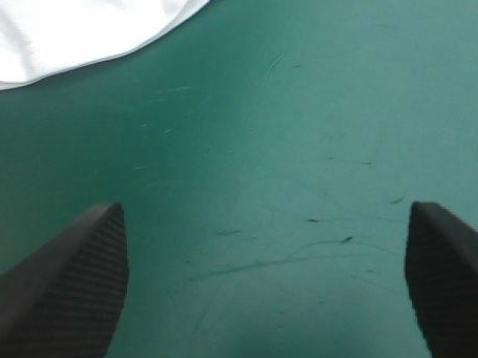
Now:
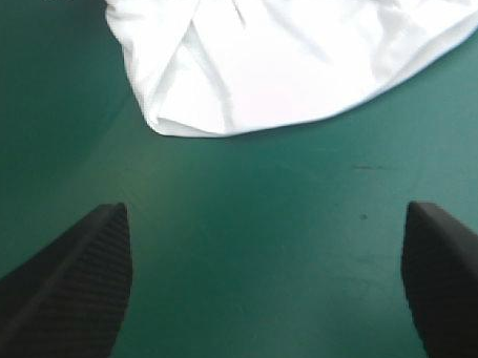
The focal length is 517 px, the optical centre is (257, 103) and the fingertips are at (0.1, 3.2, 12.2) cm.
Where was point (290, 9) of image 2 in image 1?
out of view
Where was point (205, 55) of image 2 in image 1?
[0, 13]
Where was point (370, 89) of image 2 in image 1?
[163, 24]
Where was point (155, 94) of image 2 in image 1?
out of view
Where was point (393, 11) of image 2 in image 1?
out of view
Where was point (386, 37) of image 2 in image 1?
out of view
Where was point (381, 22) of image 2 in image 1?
out of view
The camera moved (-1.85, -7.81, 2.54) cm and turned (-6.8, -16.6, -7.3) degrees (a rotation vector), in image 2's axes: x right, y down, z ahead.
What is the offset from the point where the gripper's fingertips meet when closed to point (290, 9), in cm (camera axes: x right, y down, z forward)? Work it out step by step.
In image 1: out of view, so can't triangulate
Depth ≈ 30.9 cm
Right of the camera = (x − centre x) × depth / focal length = (290 − 257) × 30.9 / 517 = 2.0 cm
Down from the camera = (y − centre y) × depth / focal length = (9 − 103) × 30.9 / 517 = -5.6 cm
Offset = (right, down, depth) − fingertips = (2.0, -5.6, 30.9) − (0.1, 3.2, 12.2) = (1.9, -8.8, 18.7) cm
Between the fingers? no
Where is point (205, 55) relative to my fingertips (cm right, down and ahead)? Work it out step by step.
In image 1: (0, 13)
Lens distortion: small
Corrected for the turn = (0, 13) rotated by (6.8, 16.6, 7.3) degrees = (178, -62)
Disparity in y = -62 − 55 = -117 px
Pixels from centre = -62 − 103 = -165 px
Depth = (focal length × move down − pixels from centre × move ahead) / disparity = (517 × (-7.81) − (-165) × 2.54) / (-117) = (-4037.77 − (-419.1)) / (-117) = -3618.67 / (-117) = 30.9 cm
Right of the camera = (x − centre x) × depth / focal length = (205 − 257) × 30.9 / 517 = -3.1 cm
Down from the camera = (y − centre y) × depth / focal length = (55 − 103) × 30.9 / 517 = -2.9 cm
Offset = (right, down, depth) − fingertips = (-3.1, -2.9, 30.9) − (0.1, 3.2, 12.2) = (-3.2, -6.1, 18.7) cm
Between the fingers? no
